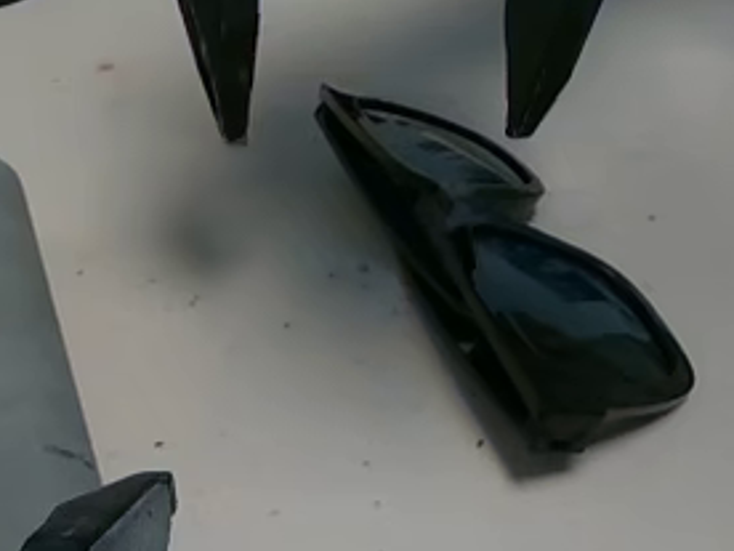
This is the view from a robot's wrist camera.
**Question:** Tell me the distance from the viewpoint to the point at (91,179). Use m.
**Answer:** Around 0.305 m

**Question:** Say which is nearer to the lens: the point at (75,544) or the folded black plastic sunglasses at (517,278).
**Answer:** The point at (75,544)

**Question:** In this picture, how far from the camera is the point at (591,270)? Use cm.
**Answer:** Around 23.4 cm

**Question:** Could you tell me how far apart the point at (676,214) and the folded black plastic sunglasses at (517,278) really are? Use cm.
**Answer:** Around 6.9 cm

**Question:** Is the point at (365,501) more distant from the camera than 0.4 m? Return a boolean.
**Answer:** False

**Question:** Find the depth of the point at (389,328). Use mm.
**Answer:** Around 241 mm

